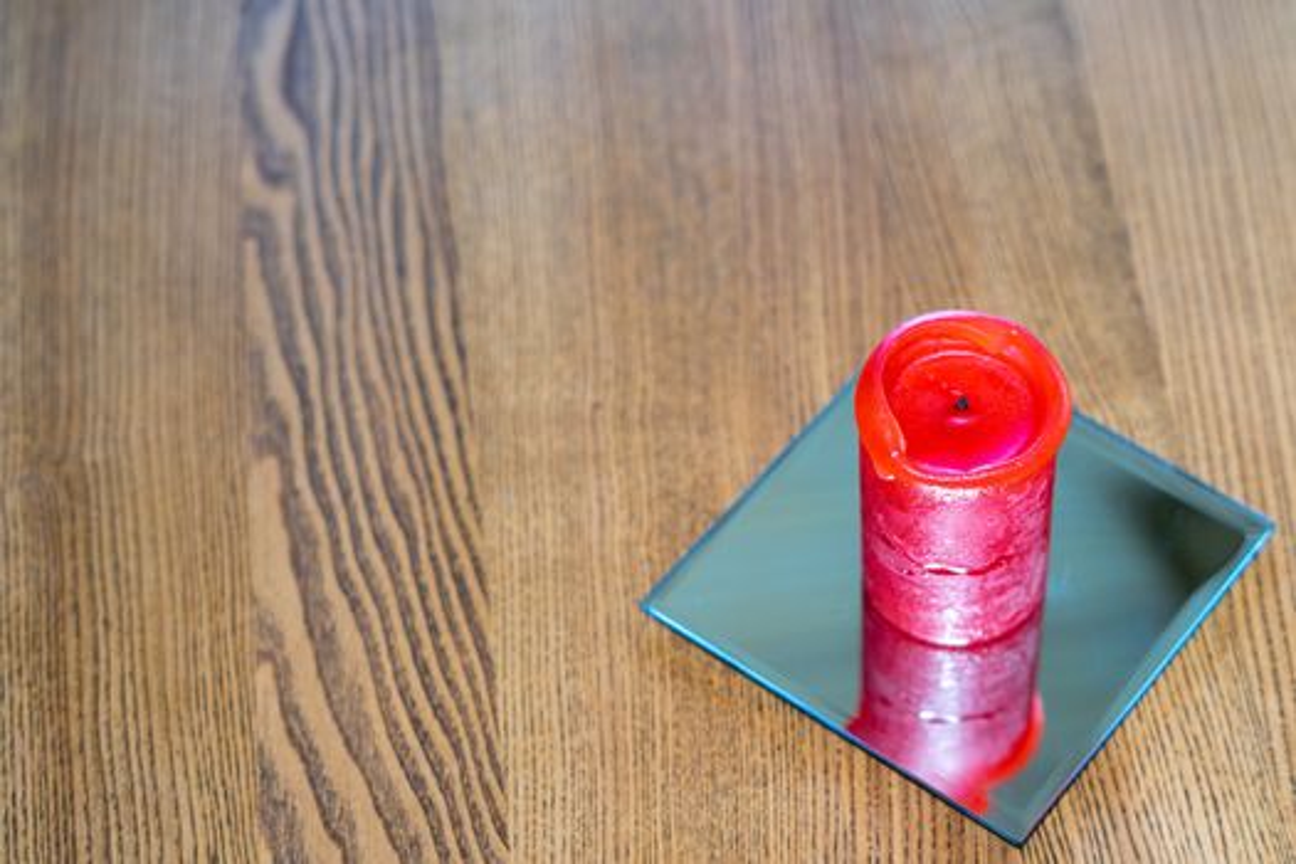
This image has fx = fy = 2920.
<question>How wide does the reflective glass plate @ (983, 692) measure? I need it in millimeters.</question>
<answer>About 150 millimeters</answer>
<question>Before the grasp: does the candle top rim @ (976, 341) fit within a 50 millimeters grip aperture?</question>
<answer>No</answer>
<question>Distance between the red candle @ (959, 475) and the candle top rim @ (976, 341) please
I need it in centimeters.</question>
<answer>About 4.6 centimeters</answer>
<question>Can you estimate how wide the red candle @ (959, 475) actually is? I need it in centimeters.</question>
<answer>About 5.9 centimeters</answer>
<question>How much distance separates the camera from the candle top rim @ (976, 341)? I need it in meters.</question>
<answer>About 0.901 meters</answer>
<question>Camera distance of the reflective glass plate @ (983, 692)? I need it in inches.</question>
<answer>About 38.1 inches</answer>
